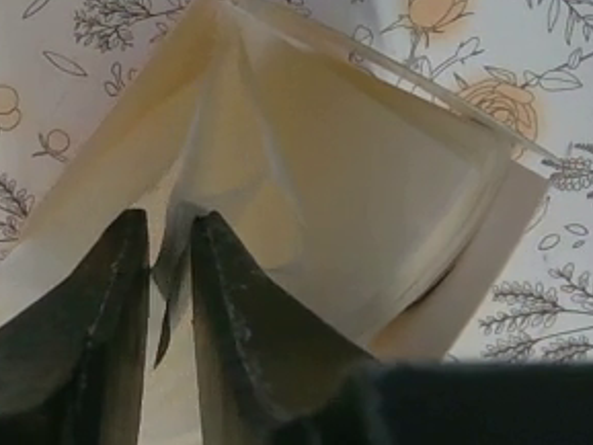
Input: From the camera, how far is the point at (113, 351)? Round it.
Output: 9cm
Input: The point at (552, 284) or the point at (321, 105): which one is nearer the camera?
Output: The point at (321, 105)
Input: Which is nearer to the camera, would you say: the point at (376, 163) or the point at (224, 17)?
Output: The point at (376, 163)
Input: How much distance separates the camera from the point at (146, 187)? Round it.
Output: 19cm
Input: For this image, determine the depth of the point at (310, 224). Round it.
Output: 19cm
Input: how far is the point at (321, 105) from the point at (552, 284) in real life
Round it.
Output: 11cm
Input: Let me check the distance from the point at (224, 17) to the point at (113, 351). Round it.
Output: 14cm
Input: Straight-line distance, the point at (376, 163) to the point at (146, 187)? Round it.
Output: 5cm
